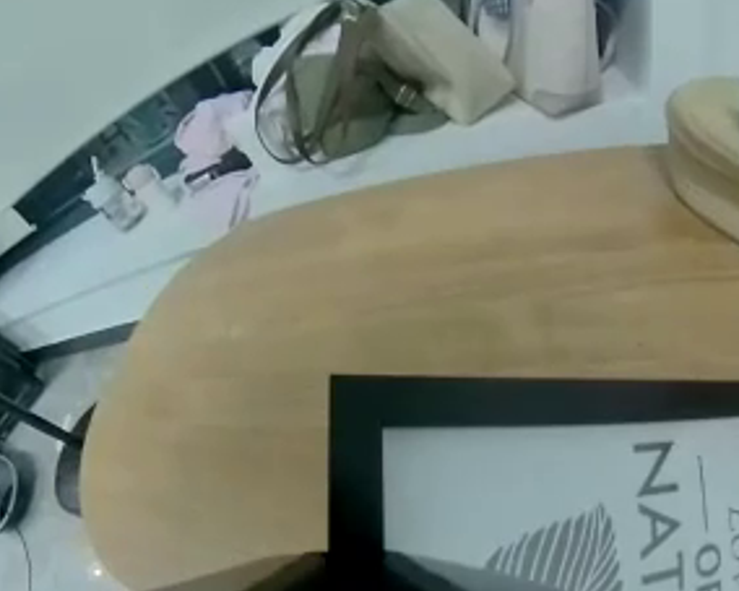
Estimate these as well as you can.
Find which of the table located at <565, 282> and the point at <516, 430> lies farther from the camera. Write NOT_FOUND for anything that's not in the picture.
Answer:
The table located at <565, 282>.
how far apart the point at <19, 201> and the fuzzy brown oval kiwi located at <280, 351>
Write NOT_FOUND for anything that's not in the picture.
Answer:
NOT_FOUND
